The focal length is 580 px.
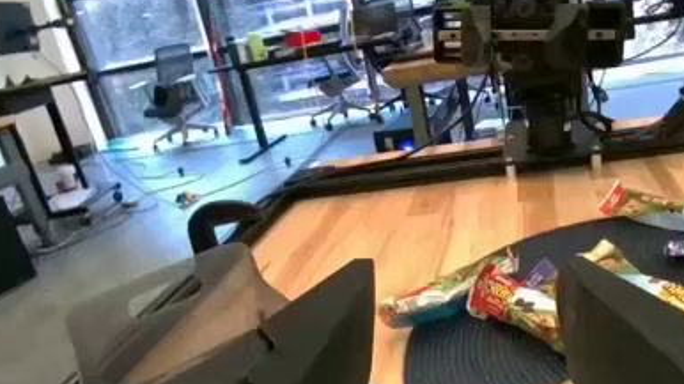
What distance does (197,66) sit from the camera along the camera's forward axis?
484.4 cm

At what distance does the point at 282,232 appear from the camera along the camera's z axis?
728 millimetres

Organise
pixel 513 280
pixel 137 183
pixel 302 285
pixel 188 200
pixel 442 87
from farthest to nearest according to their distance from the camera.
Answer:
pixel 137 183 > pixel 188 200 > pixel 442 87 > pixel 302 285 > pixel 513 280

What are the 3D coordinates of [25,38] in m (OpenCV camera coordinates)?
(-1.980, -0.977, 3.881)

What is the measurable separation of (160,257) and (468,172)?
255.6 cm

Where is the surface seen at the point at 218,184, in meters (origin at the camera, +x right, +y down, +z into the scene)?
(-0.760, -0.046, 3.744)

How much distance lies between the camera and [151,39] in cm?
486.4

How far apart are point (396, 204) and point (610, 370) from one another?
0.652 m

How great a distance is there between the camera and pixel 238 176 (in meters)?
3.818

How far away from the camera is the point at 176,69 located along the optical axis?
4.849m

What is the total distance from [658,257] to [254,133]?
4.356m

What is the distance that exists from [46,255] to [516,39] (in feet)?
11.445

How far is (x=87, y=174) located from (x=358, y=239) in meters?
4.242

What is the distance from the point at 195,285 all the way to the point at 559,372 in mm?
289

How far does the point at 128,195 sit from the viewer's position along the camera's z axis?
160.05 inches

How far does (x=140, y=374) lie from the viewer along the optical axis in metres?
0.463

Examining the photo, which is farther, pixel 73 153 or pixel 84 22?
pixel 84 22

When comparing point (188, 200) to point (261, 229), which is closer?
point (261, 229)

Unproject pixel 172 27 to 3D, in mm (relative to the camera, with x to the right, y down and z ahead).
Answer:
(-1336, -1323, 4784)

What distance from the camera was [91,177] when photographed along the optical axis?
4431 mm

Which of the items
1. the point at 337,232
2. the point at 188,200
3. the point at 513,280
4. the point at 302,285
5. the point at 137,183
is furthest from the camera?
the point at 137,183

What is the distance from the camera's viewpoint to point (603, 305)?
0.080 metres

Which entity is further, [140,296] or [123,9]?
[123,9]
